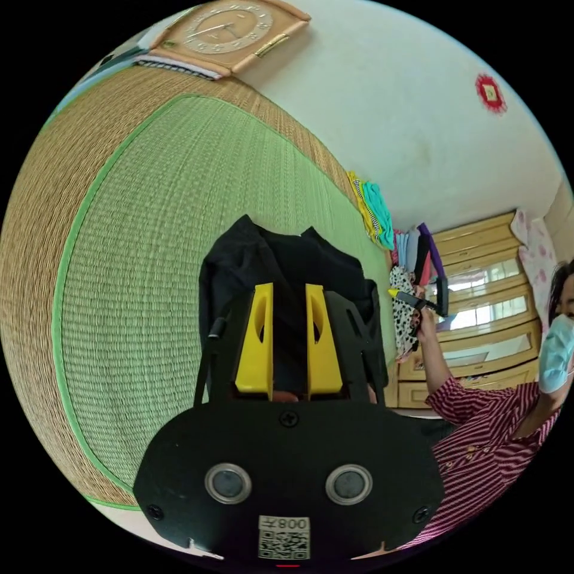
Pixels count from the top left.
From the lens, point (x=392, y=311) is about 0.826m away.
Point (x=168, y=414) lies at roughly 0.114m from the camera.
Between point (x=152, y=210) and point (x=210, y=229), the one that lies farther from the camera is point (x=210, y=229).
Point (x=161, y=323) and point (x=341, y=288) sit about 0.336m from each other.
The z-distance from the camera to point (x=176, y=293) is 0.147m.
Point (x=161, y=323) appears at a camera distance of 0.130m.
